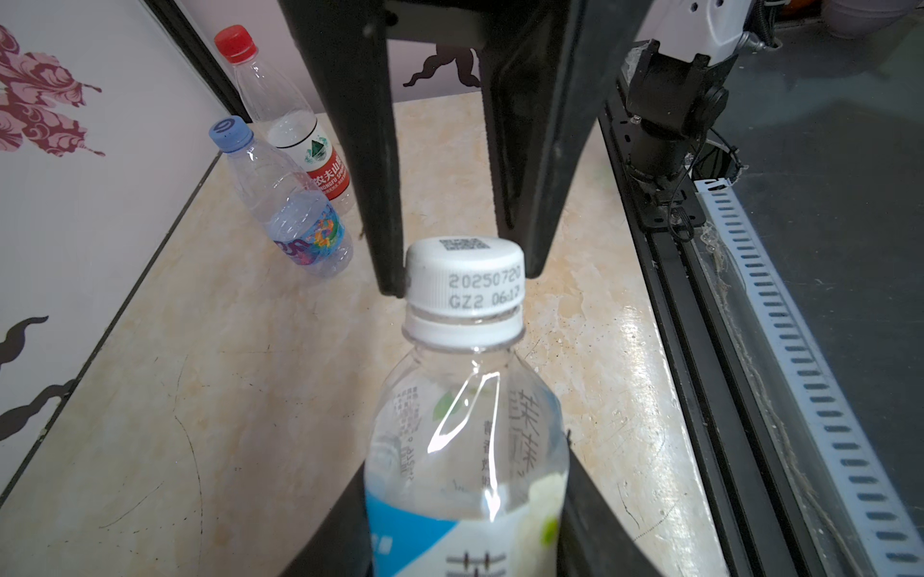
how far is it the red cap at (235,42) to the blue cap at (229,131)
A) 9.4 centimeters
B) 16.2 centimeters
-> A
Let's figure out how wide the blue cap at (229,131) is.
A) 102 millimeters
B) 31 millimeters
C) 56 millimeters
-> B
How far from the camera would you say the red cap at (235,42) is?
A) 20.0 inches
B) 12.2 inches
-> B
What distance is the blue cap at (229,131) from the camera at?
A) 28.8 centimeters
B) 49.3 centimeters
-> A
